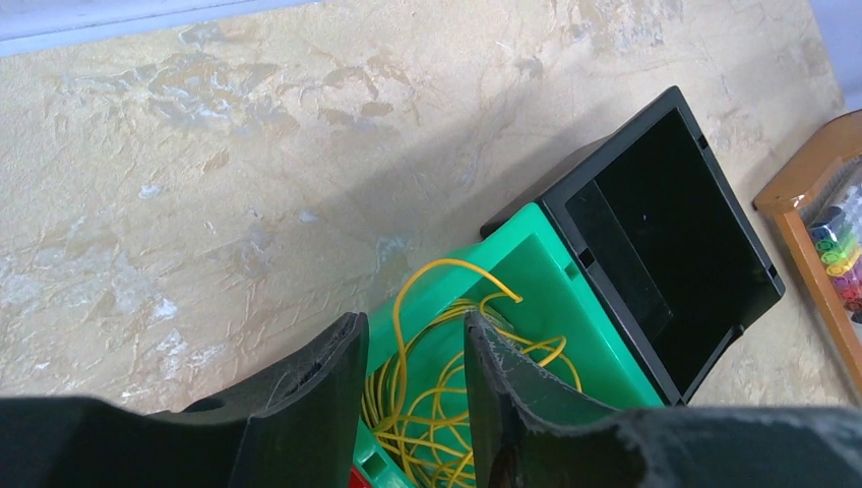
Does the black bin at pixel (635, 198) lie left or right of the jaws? Right.
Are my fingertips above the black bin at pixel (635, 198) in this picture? No.
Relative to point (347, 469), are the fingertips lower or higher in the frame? Higher.
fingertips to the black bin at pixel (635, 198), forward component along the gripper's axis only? 5.4 inches.
